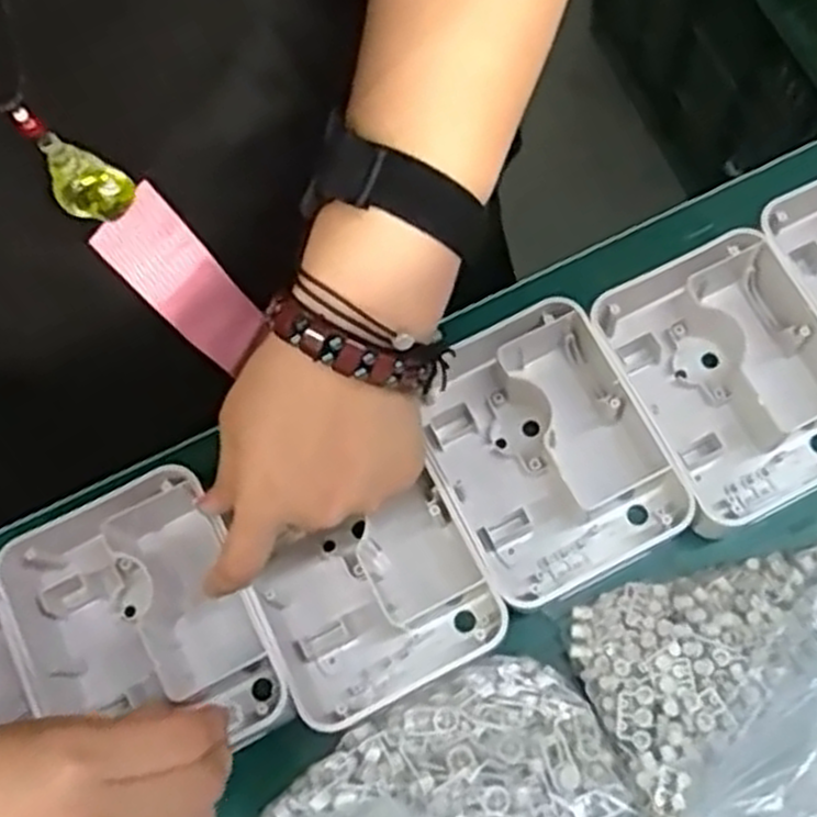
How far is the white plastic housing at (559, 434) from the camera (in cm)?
41.6
